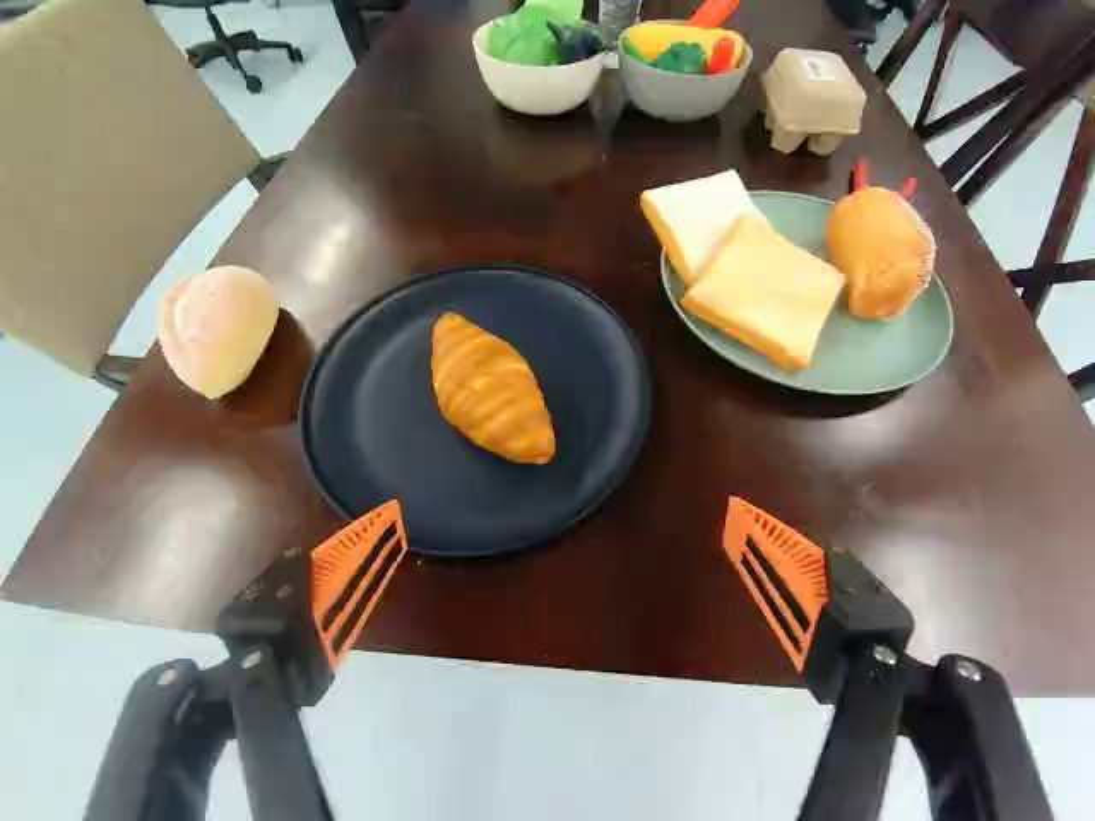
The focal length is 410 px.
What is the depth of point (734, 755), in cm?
78.3
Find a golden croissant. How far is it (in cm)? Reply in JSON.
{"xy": [491, 390], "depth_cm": 26.8}
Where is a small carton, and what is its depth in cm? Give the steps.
Pixel: (813, 96)
Edges: (813, 50), (813, 153)
Size in the image = 153 - 50 = 103 px
Real size: about 12.1 cm
Depth = focal length * real size / size in the image = 410 * 12.1 / 103 = 48.2 cm
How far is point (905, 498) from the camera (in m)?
0.29
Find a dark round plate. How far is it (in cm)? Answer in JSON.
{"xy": [351, 413], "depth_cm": 30.2}
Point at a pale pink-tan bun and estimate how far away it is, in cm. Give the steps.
Pixel: (216, 330)
Edges: (179, 378), (249, 269)
Size in the image = sqrt((249 - 179)^2 + (378 - 269)^2) = 130 px
Real size: about 9.9 cm
Depth = focal length * real size / size in the image = 410 * 9.9 / 130 = 31.2 cm
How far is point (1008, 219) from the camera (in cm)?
163.4
